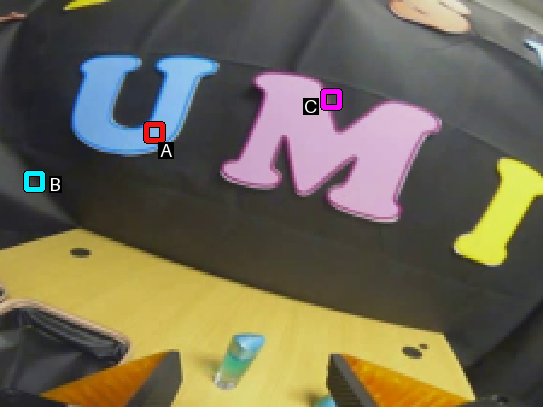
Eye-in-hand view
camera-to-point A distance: 56.8 centimeters.
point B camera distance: 55.0 centimeters.
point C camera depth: 51.8 centimeters.
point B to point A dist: 35.9 centimeters.
